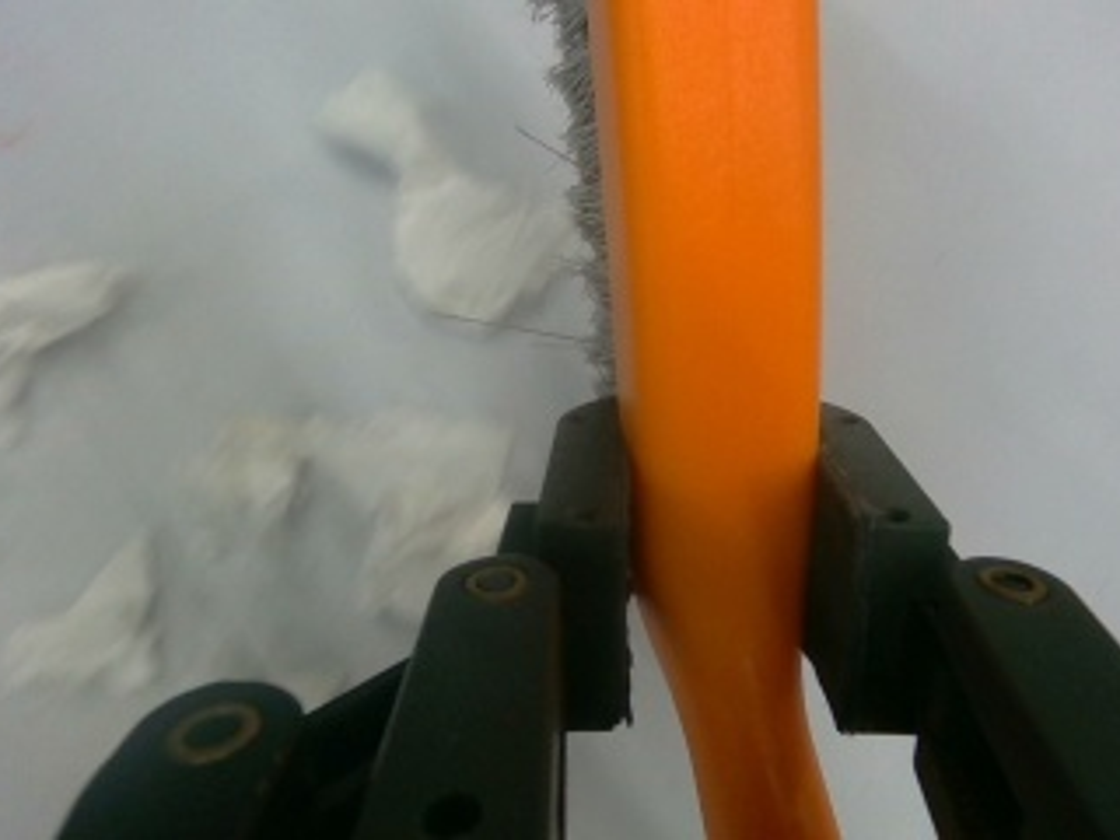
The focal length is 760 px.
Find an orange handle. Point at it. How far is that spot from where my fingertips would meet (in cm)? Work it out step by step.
Where the fingertips would meet: at (698, 478), depth ~ 11.2 cm
Orange handle: at (705, 64), depth ~ 7.6 cm
Forward = object depth - fingertip depth = 7.6 - 11.2 = -3.6 cm
Right of the fingertips ~ -0.2 cm
Down from the fingertips ~ -4.4 cm
Total distance = sqrt(forward**2 + right**2 + down**2) = sqrt((-3.6)**2 + (-0.2)**2 + (-4.4)**2) = 5.7 cm
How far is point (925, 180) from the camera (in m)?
0.203
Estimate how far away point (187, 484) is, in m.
0.183
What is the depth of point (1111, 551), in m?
0.188
